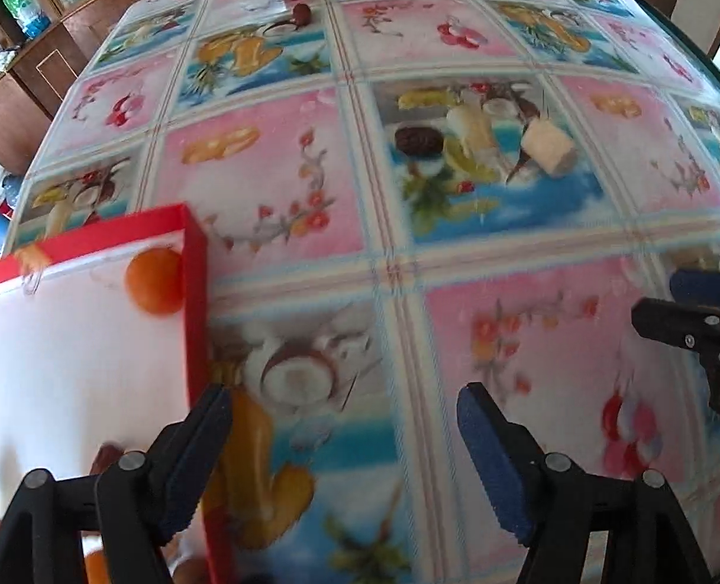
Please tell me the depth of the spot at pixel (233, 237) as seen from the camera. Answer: approximately 0.179 meters
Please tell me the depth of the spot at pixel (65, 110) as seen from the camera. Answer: approximately 0.246 meters
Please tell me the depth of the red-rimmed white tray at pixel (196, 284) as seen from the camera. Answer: approximately 0.153 meters
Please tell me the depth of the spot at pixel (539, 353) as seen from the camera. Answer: approximately 0.144 meters
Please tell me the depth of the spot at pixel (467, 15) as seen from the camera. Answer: approximately 0.250 meters
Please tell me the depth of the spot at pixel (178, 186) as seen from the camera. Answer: approximately 0.196 meters
